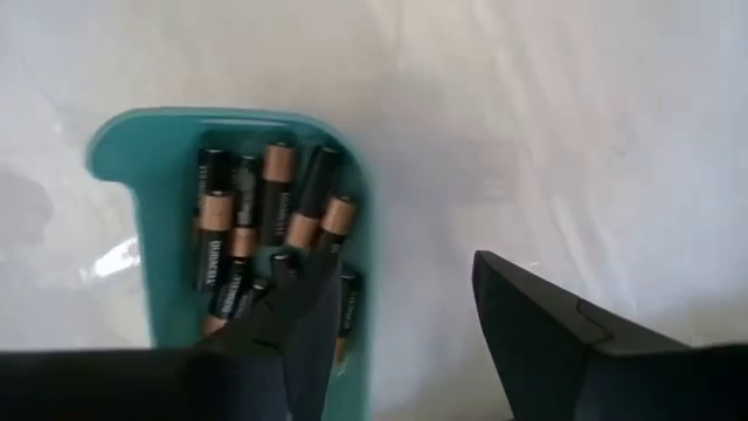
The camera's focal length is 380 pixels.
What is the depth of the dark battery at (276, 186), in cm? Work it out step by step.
Physical span ≈ 4.8 cm
Endpoints: (271, 244), (280, 143)
Span in pixels = √((280 − 271)² + (244 − 143)²) = 101 px
Depth = focal length × physical span / span in pixels = 380 × 4.8 / 101 = 18.1 cm
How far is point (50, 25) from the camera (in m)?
0.18
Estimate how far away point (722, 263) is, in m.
0.18
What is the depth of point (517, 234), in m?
0.18
